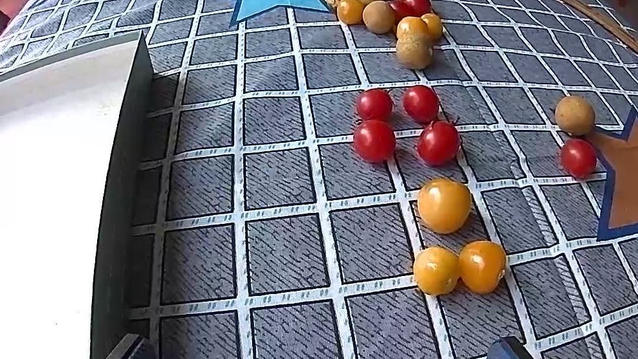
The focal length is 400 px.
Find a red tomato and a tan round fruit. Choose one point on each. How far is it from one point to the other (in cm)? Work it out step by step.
Red tomato: at (373, 142), depth: about 19.2 cm
Tan round fruit: at (574, 113), depth: about 20.4 cm
Difference across the image: about 13.5 cm
Depth difference = 20.4 - 19.2 = 1.2 cm
Total distance = sqrt(difference across the image^2 + depth difference^2) = sqrt(13.5^2 + 1.2^2) = 13.6 cm
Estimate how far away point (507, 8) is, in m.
0.315
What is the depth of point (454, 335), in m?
0.153
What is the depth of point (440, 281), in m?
0.153
